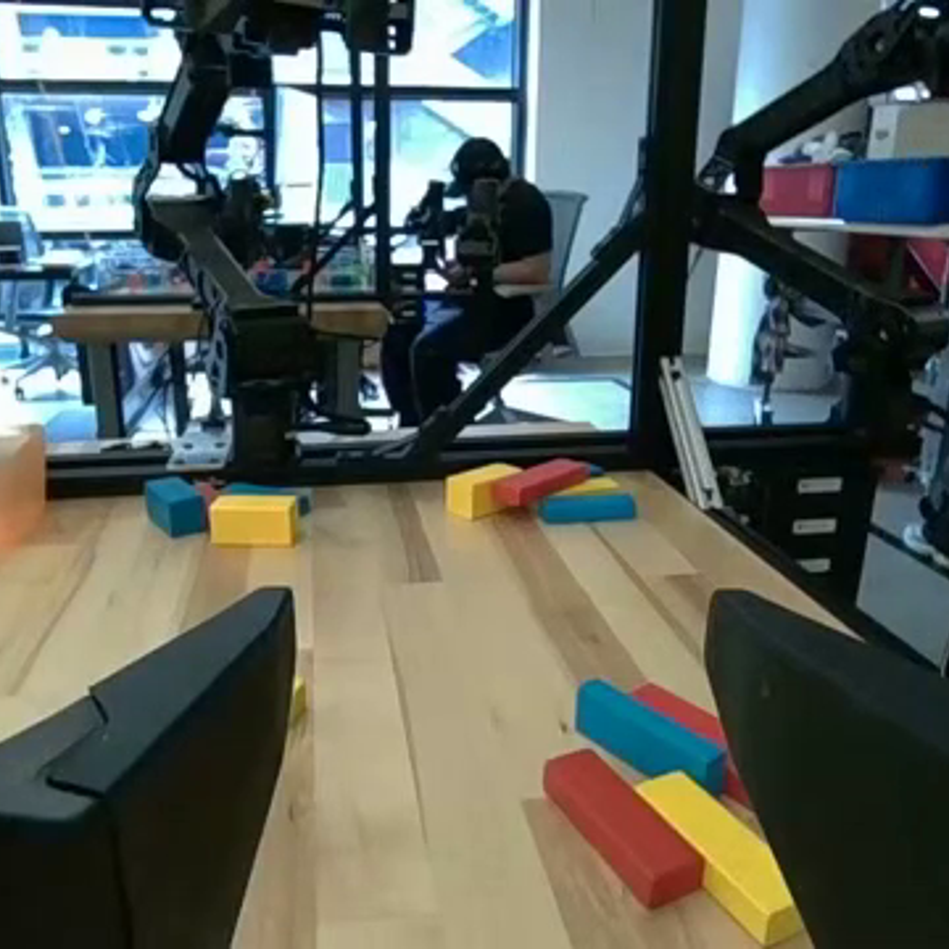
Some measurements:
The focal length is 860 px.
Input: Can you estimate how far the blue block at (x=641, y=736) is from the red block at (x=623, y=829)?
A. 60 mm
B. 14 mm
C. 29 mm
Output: A.
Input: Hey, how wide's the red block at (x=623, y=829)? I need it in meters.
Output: 0.026 m
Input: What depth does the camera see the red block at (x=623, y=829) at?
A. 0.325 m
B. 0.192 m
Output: A.
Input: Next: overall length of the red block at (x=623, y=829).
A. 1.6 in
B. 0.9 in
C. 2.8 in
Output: C.
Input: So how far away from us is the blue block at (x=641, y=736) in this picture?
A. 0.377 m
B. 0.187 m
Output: A.
